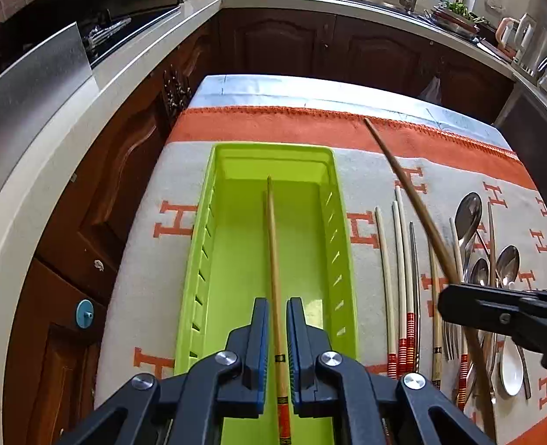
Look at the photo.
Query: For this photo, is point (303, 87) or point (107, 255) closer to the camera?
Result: point (107, 255)
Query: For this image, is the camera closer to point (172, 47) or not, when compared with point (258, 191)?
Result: No.
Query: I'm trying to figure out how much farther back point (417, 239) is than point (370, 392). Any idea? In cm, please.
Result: 19.8
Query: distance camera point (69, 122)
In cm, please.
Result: 20.2
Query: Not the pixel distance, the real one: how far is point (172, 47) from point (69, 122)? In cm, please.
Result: 27.8
